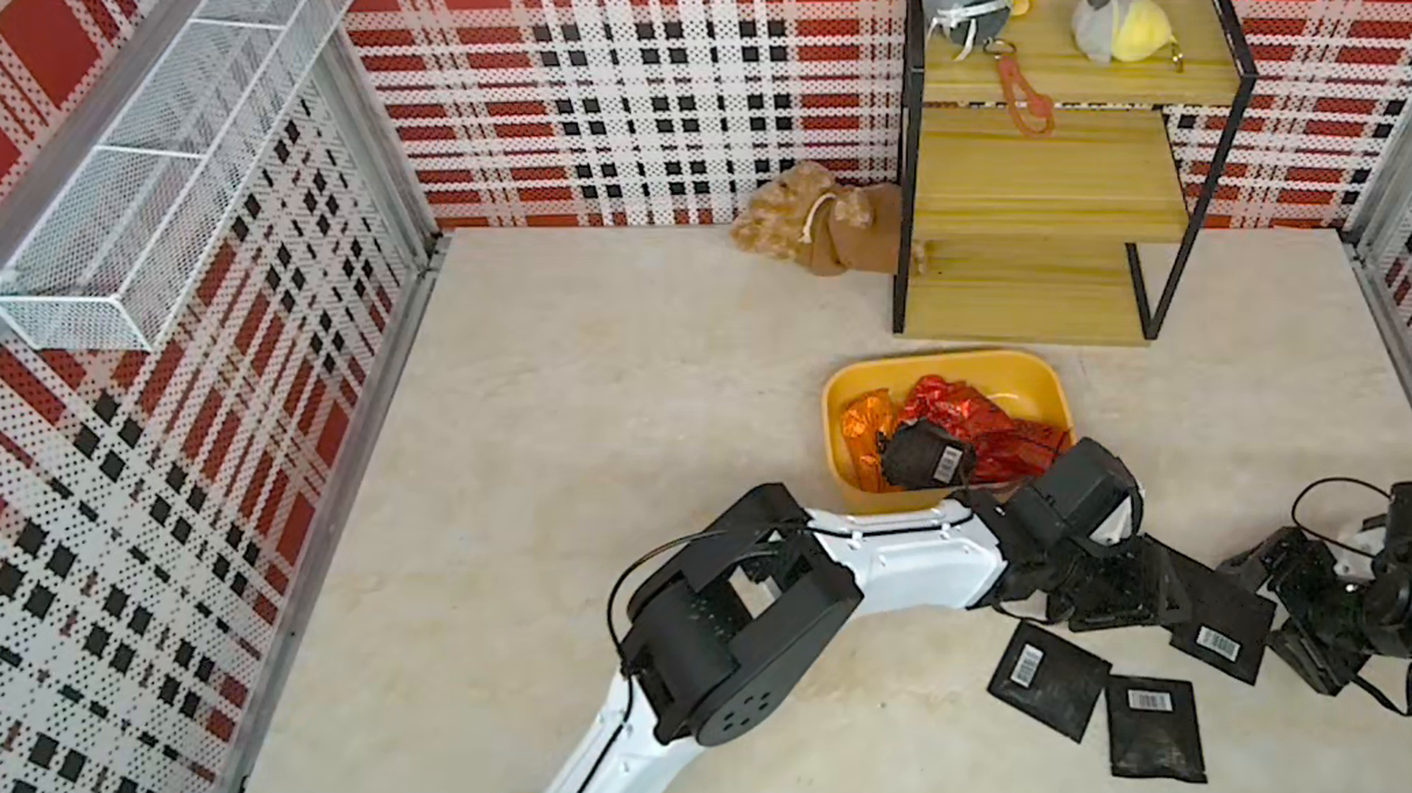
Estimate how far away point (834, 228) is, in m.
1.111
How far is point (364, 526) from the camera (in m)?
0.996
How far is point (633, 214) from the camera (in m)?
1.294
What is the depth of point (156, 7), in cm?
81.4
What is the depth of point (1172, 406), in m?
1.078
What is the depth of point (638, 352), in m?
1.133
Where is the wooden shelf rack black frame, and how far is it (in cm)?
(1058, 128), 84.7 cm
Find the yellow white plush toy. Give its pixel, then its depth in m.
(1111, 23), 0.866 m
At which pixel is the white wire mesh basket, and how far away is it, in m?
(112, 263), 0.697 m
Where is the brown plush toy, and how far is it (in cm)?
(833, 228), 111.1 cm
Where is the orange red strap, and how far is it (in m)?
(1036, 113), 0.861 m
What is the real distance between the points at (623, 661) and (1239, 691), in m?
0.574
